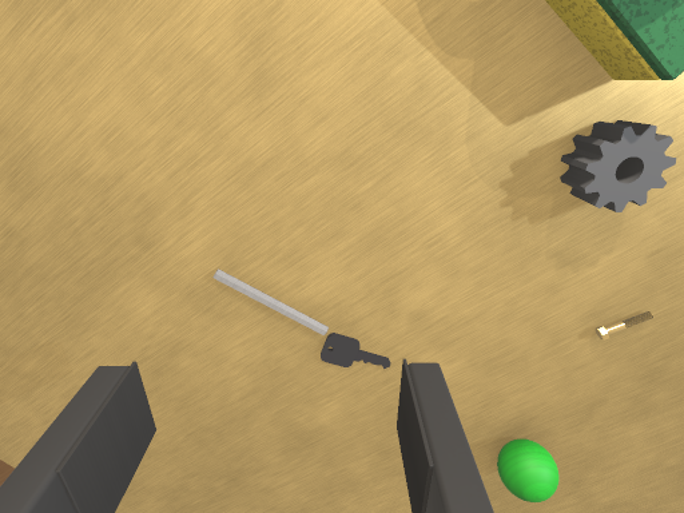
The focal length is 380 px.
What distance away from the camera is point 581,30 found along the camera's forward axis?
16.4 cm

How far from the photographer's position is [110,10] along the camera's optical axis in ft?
0.555

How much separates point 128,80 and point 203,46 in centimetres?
4.1

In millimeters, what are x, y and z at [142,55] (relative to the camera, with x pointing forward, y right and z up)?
(177, -94, 95)

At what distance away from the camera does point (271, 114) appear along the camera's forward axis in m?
0.188

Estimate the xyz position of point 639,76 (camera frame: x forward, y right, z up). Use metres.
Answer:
(0.161, 0.128, 0.077)

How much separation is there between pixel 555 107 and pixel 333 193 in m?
0.119

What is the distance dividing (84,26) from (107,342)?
183 millimetres

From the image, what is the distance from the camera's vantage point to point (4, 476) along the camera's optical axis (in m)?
1.725

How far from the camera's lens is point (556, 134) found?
19.1cm

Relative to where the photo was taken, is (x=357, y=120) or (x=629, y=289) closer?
(x=357, y=120)

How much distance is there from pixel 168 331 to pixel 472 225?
200mm

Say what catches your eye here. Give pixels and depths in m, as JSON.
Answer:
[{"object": "key", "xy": [349, 352], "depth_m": 0.247}, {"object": "bolt", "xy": [621, 325], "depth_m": 0.235}, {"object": "gear", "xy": [607, 159], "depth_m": 0.174}, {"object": "ball", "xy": [528, 470], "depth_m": 0.254}]

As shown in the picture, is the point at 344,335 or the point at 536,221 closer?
the point at 536,221

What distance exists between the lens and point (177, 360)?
10.00 inches

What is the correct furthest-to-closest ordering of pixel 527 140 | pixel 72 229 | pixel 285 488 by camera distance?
pixel 285 488
pixel 72 229
pixel 527 140

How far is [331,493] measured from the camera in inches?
12.36

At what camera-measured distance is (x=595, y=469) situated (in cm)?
30.0
